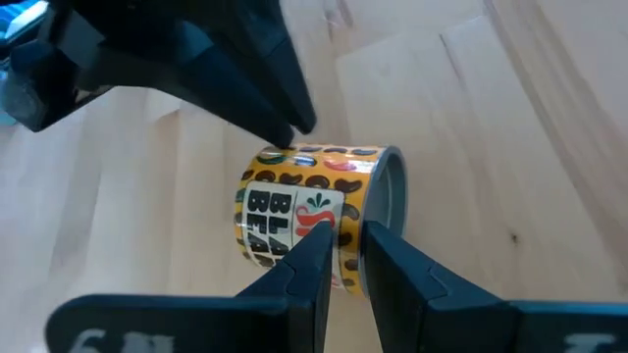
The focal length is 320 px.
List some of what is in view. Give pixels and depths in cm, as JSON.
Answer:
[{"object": "yellow can", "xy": [314, 211], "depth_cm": 11.5}]

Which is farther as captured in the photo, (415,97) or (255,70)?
(415,97)

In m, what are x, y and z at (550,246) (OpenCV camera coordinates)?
(0.099, 0.028, 0.133)

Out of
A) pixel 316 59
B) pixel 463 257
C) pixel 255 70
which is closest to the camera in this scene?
pixel 255 70

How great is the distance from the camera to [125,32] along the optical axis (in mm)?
116

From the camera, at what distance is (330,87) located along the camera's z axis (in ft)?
0.70

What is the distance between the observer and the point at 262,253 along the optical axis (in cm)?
13.2

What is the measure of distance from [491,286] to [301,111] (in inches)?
4.36

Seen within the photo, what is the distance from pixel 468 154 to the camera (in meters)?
0.16

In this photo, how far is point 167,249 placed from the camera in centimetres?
22.4

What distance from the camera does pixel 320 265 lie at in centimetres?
7.2

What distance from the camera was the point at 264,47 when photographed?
0.369ft

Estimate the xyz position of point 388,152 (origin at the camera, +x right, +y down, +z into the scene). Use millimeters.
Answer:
(28, -11, 126)

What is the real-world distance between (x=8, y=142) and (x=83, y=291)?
0.29 meters

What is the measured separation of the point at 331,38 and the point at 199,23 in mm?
144

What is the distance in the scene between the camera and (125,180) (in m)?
0.27

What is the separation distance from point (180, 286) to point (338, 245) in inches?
5.77

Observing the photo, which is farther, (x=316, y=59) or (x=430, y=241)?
(x=316, y=59)
